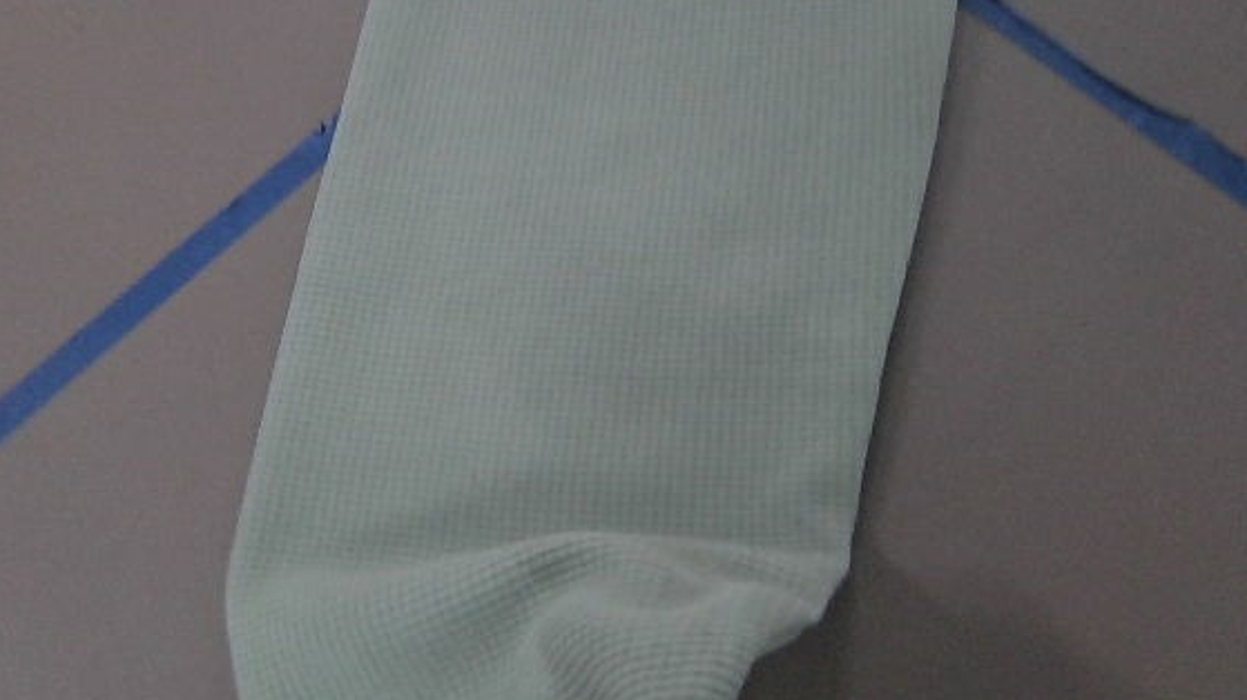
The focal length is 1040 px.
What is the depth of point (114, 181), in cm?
26.7
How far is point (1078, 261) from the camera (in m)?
0.219
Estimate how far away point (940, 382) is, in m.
0.214
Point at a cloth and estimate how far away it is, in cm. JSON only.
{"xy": [554, 489], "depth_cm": 21.7}
